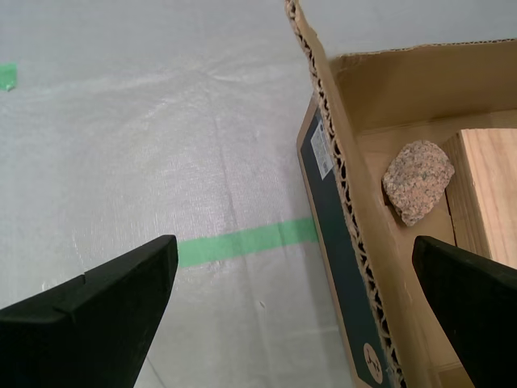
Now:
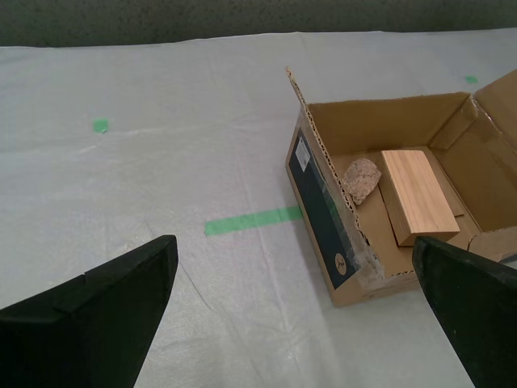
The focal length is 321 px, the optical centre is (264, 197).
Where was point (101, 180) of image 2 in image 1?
[8, 175]
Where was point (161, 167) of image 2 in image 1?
[102, 151]
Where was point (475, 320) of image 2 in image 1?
on the gripper
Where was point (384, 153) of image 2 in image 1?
[464, 133]
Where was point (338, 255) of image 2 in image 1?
[368, 346]
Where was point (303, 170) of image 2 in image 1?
[322, 176]
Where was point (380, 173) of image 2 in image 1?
[452, 170]
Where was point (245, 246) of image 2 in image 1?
[224, 288]
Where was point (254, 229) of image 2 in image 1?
[240, 259]
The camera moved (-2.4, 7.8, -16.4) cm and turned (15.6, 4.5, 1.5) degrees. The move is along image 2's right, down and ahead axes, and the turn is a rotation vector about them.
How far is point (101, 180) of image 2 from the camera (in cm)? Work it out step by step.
Match in image 1: (8, 175)
Lens distortion: small
Corrected for the turn = (8, 175) rotated by (-15.6, -4.5, -1.5) degrees = (-42, 273)
Shift in x = -42 - 101 = -143 px
Pixels from centre = -42 - 264 = -306 px
Depth = (focal length · move right - pixels from centre · move ahead) / shift = (321 · (-2.4) - (-306) · (-16.4)) / (-143) = (-770.4 - 5018.4) / (-143) = -5788.8 / (-143) = 40.5 cm
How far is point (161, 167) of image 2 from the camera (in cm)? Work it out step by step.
Match in image 1: (102, 151)
Lens distortion: small
Corrected for the turn = (102, 151) rotated by (-15.6, -4.5, -1.5) degrees = (69, 244)
Shift in x = 69 - 161 = -92 px
Pixels from centre = 69 - 264 = -195 px
Depth = (focal length · move right - pixels from centre · move ahead) / shift = (321 · (-2.4) - (-195) · (-16.4)) / (-92) = (-770.4 - 3198) / (-92) = -3968.4 / (-92) = 43.1 cm
